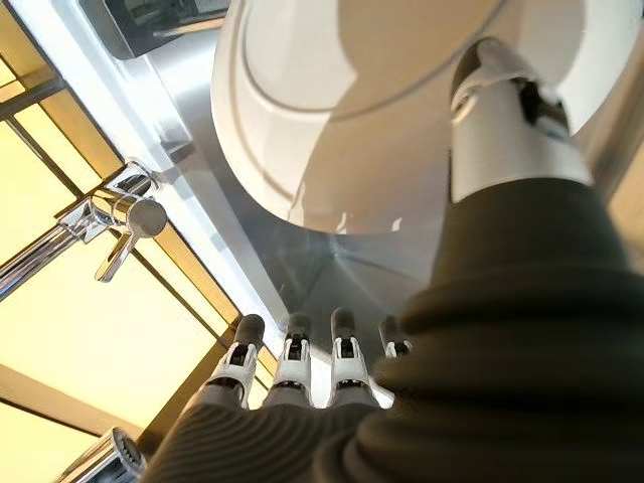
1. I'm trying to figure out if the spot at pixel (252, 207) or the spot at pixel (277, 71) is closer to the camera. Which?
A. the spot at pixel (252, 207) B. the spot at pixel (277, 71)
B
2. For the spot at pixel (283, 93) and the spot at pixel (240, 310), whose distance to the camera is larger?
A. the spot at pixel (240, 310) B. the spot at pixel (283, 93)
A
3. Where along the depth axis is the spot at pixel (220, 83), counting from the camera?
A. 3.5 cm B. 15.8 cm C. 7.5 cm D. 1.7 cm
B
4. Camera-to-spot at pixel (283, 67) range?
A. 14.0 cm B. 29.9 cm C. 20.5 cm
A
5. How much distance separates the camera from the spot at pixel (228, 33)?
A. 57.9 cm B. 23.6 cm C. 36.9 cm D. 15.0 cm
D
